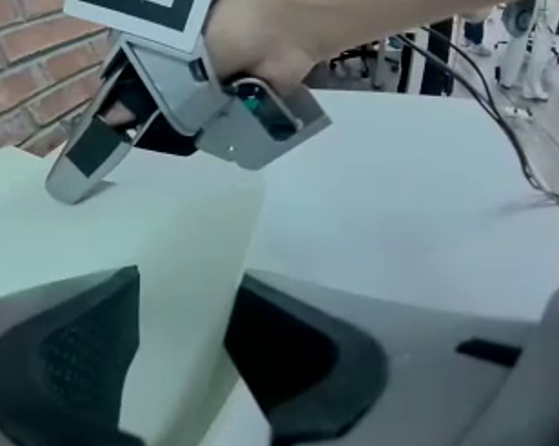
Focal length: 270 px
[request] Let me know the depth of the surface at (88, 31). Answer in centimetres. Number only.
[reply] 33.5
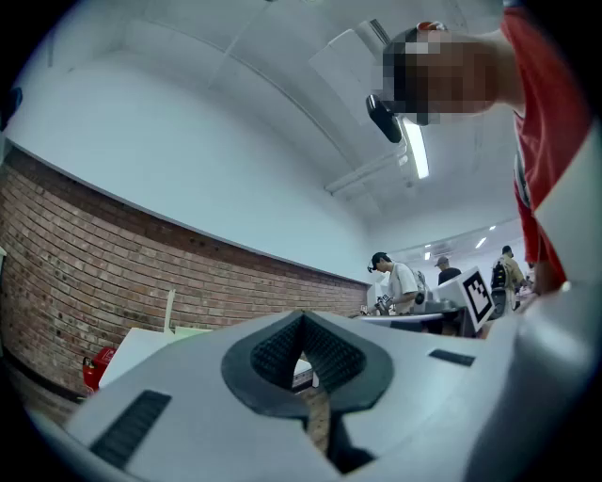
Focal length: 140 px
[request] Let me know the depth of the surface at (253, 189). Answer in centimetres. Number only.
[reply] 125.5
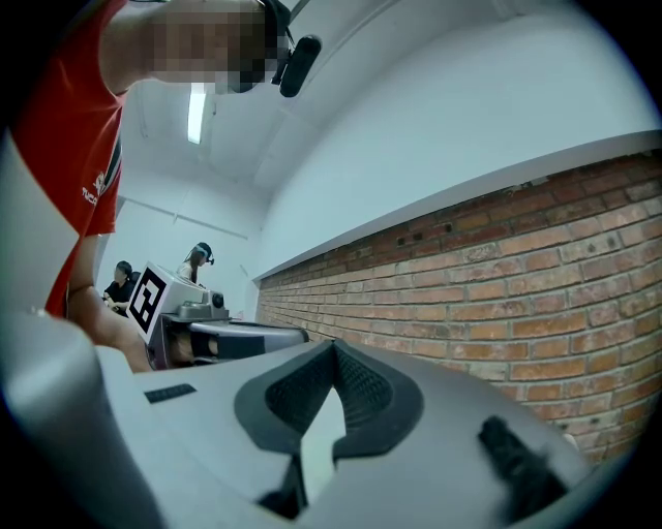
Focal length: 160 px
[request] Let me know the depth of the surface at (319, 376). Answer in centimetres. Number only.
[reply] 8.1
